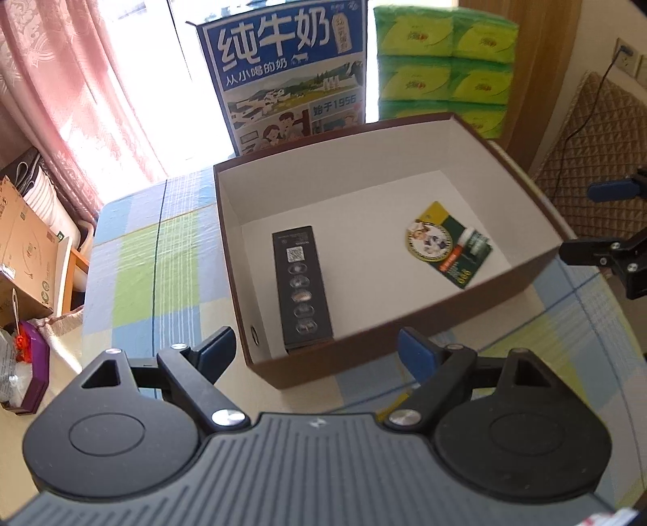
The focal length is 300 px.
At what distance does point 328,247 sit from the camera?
0.40m

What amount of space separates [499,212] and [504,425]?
37.6 cm

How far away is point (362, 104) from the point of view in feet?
1.40

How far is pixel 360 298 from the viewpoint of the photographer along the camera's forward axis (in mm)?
354

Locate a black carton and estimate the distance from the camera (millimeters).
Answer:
[302, 289], 278 millimeters

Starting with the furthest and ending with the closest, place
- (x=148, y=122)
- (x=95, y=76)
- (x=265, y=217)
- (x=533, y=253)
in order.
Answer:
(x=148, y=122) > (x=95, y=76) > (x=265, y=217) > (x=533, y=253)

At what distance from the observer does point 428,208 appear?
16.10 inches

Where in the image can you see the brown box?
(377, 336)

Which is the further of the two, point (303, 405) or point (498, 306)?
point (498, 306)

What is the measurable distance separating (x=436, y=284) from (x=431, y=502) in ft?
1.13

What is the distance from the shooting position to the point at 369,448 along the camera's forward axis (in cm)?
5.1

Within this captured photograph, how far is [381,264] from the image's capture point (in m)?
0.38

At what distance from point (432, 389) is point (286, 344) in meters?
0.19

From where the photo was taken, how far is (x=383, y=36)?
35.3cm

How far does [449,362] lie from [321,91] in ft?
1.29

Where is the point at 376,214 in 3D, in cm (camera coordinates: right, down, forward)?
(8.3, -6.1, 41.9)

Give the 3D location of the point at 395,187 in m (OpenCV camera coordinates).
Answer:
(0.119, -0.109, 0.445)

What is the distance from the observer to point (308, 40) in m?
0.30

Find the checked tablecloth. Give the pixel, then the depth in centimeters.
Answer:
[138,258], 41.3 centimeters

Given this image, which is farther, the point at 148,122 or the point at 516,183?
the point at 148,122
